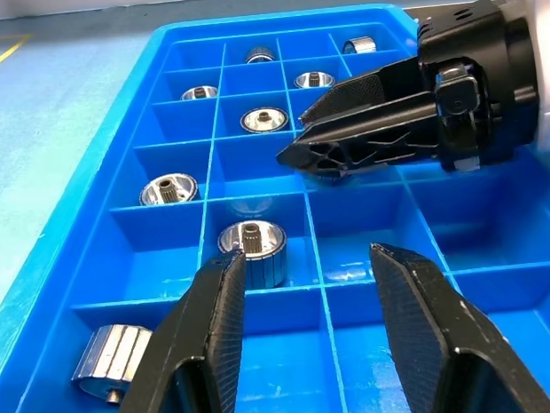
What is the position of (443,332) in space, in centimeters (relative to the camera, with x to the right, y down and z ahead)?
(3.1, 2.3, 6.3)

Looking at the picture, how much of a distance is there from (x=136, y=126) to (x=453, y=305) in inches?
7.90

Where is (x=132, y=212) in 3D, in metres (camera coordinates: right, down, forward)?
(-0.070, 0.003, 0.172)

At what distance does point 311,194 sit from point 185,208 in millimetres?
63

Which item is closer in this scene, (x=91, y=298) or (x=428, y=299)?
(x=428, y=299)

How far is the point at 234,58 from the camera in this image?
1.051ft

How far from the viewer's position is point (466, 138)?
0.14 m

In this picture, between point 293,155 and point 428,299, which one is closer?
point 428,299

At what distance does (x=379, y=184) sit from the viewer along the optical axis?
0.17m

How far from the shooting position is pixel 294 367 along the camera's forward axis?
14.4 cm

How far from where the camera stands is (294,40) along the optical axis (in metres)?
0.32

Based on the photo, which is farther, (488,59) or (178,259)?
(178,259)

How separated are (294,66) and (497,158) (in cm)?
18.0

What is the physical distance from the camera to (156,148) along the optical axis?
20.6 centimetres

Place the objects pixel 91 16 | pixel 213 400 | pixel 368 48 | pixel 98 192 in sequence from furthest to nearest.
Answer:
pixel 91 16 → pixel 368 48 → pixel 98 192 → pixel 213 400

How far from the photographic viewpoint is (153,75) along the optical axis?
25.5 cm

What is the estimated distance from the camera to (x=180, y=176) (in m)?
0.20

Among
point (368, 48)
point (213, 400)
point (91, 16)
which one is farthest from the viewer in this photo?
point (91, 16)

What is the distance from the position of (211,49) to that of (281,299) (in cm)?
26.2

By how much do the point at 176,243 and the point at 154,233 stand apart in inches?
0.54

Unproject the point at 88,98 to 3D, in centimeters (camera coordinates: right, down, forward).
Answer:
(-18.5, -10.7, 34.2)

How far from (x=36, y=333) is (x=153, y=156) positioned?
121 millimetres

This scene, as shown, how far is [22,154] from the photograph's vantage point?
0.28 meters
